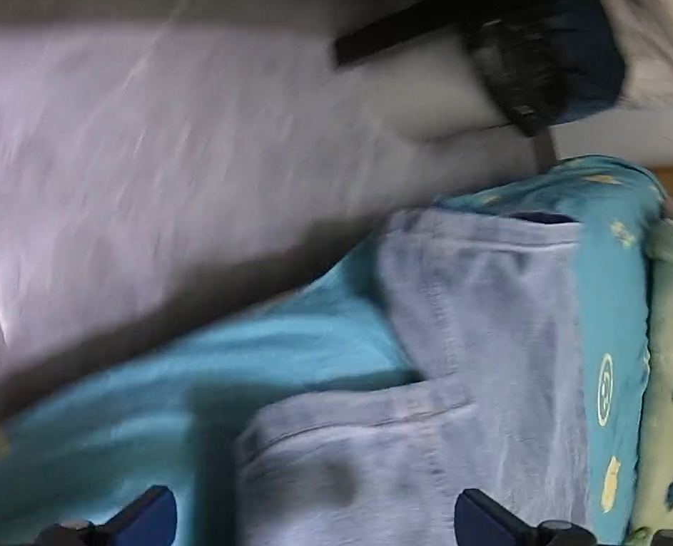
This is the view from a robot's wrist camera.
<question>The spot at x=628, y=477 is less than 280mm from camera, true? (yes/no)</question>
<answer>no</answer>
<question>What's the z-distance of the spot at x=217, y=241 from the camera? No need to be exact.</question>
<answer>around 64cm</answer>
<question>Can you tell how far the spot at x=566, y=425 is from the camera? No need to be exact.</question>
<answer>around 37cm</answer>
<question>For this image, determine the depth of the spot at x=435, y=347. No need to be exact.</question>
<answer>around 31cm</answer>
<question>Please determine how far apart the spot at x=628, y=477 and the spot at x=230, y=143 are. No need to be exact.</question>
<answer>around 70cm</answer>
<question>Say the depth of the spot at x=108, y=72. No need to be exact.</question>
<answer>around 56cm</answer>
